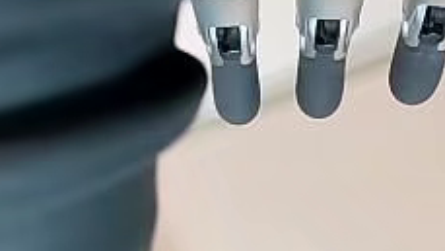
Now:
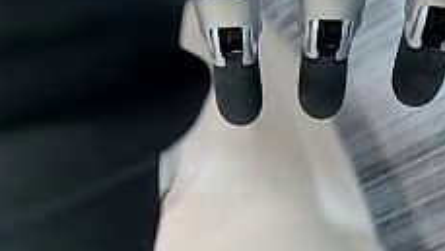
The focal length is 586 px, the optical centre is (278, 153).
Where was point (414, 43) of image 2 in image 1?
on the gripper
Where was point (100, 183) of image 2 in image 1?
on the gripper
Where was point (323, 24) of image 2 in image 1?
on the gripper
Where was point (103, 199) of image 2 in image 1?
on the gripper
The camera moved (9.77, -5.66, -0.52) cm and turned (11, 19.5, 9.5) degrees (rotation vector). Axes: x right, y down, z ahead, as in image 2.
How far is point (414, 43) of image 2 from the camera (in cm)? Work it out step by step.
Same point in image 1: it moves with the camera, so can't triangulate
Estimated depth ≈ 15.5 cm
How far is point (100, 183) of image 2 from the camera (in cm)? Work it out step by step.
Same point in image 1: it moves with the camera, so can't triangulate
Estimated depth ≈ 6.1 cm
